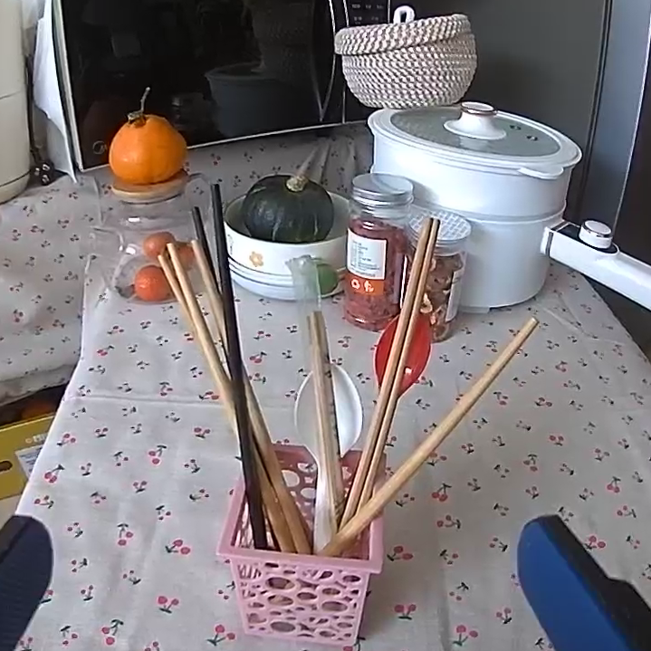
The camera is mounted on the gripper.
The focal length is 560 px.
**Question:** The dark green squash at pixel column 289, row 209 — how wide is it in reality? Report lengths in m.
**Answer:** 0.10 meters

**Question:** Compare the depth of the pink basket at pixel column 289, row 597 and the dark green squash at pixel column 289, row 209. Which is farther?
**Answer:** The dark green squash

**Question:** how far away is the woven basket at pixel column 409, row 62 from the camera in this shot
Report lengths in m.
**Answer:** 0.53 meters

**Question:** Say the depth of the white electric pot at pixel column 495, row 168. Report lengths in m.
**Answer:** 0.46 meters

